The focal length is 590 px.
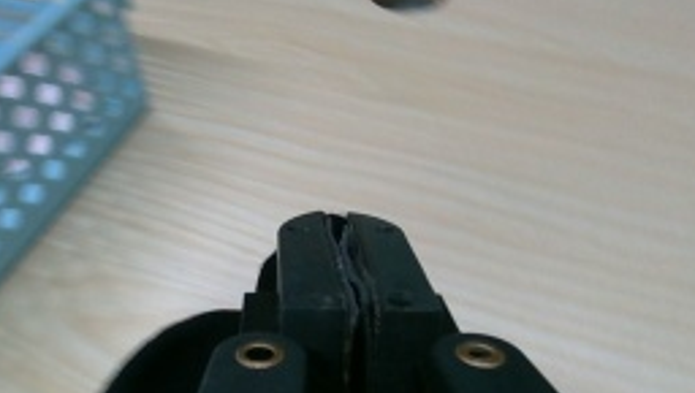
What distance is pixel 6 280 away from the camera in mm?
237

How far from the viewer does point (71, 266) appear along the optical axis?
24.3cm

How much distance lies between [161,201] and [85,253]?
0.041 metres

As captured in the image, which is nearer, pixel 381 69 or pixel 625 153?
pixel 625 153

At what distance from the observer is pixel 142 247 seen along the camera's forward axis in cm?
24.9

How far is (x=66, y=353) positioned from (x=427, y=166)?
0.574ft

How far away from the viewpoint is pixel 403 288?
0.083m

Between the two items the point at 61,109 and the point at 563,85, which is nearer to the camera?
the point at 61,109

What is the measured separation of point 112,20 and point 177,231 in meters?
0.099

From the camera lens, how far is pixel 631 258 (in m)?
0.246

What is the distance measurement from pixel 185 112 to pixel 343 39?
10.2cm

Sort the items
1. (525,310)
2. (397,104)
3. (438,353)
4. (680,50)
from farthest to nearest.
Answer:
(680,50), (397,104), (525,310), (438,353)

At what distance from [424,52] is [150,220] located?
0.177 m

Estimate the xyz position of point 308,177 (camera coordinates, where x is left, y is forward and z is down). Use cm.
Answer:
(1.9, 27.6, -0.9)

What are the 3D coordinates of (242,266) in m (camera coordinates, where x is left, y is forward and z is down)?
(0.044, 0.243, 0.030)

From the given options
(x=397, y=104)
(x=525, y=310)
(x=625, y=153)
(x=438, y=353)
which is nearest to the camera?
(x=438, y=353)

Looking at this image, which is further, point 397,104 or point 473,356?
point 397,104

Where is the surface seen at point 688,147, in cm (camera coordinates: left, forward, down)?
(-15.3, 28.6, -2.2)

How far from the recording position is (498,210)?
26.2 cm

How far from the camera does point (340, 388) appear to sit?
8.1cm

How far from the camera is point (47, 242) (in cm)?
25.1

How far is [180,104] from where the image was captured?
12.29 inches
